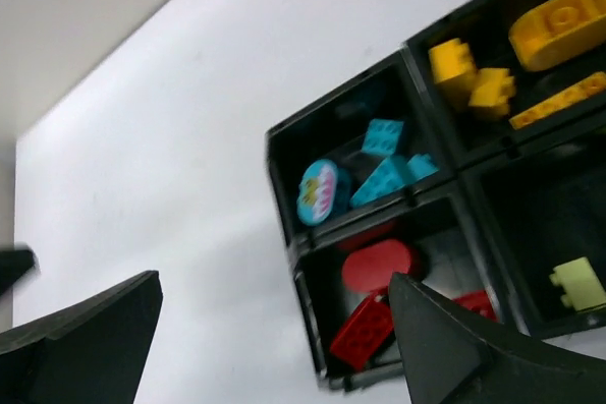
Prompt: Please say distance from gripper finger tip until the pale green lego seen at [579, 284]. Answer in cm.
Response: 23.1

